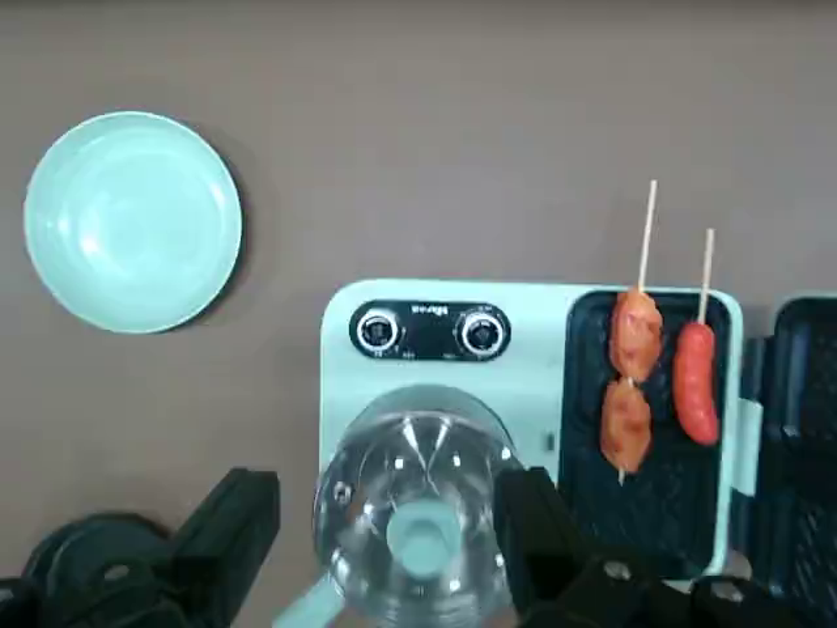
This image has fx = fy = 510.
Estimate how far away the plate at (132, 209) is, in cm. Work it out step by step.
True span ≈ 20.4 cm
Opposite edges: (133, 111), (133, 332)
Span in pixels = 332 - 111 = 221 px
Distance from the camera = focal length × true span / span in pixels = 510 × 20.4 / 221 = 47.1 cm
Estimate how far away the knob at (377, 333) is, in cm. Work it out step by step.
True span ≈ 3.5 cm
Opposite edges: (377, 309), (377, 351)
Span in pixels = 351 - 309 = 42 px
Distance from the camera = focal length × true span / span in pixels = 510 × 3.5 / 42 = 42.5 cm
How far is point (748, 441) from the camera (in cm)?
42.2
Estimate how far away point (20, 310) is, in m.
0.49
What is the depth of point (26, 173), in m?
0.48
